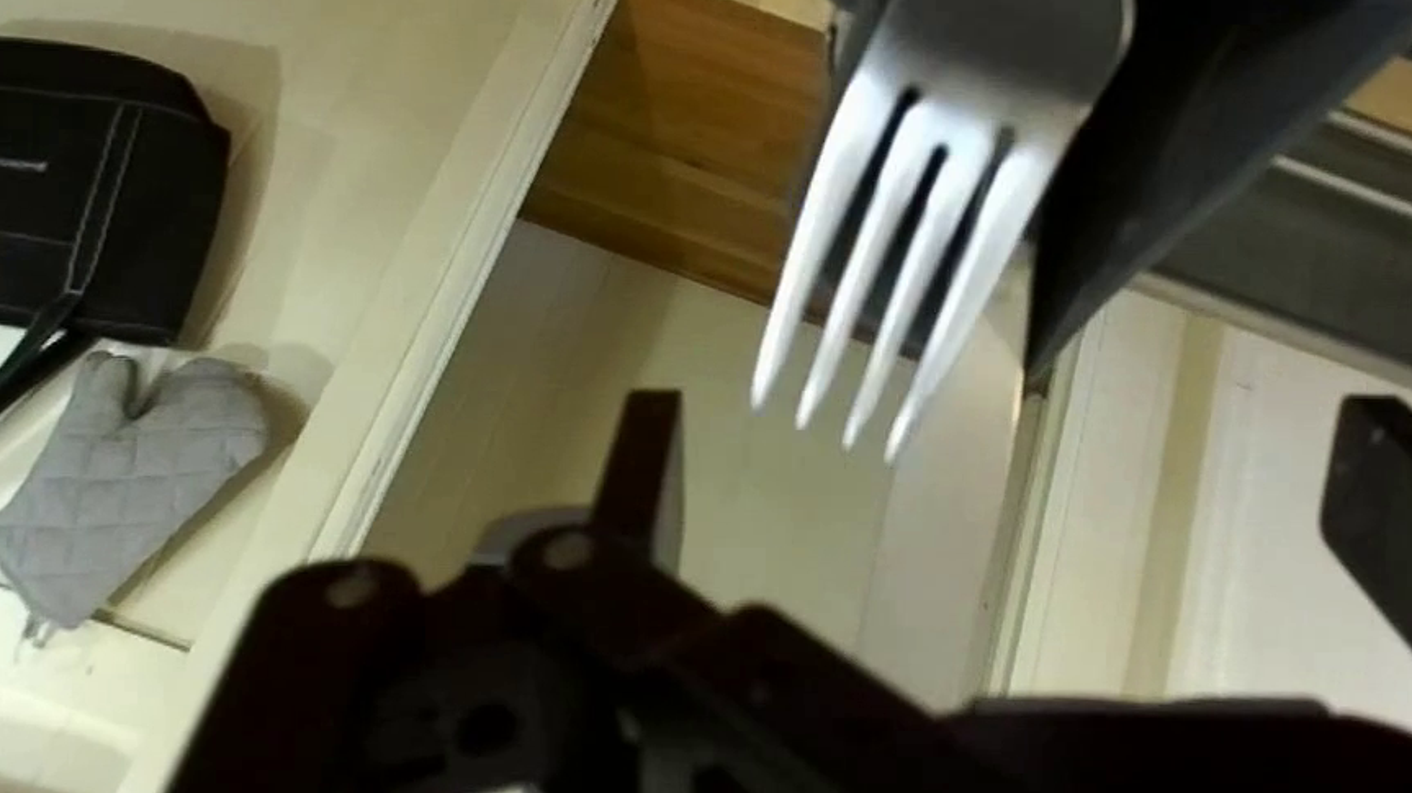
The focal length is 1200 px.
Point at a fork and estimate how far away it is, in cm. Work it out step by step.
Location: (1008, 15)
Endpoints: (887, 0), (1089, 108)
Size in pixels = √((1089 - 887)² + (108 - 0)²) = 229 px
Real size ≈ 2.7 cm
Depth = focal length · real size / size in pixels = 1200 · 2.7 / 229 = 14.1 cm
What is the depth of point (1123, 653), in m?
1.533
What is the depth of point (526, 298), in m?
2.717
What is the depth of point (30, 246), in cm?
148.7
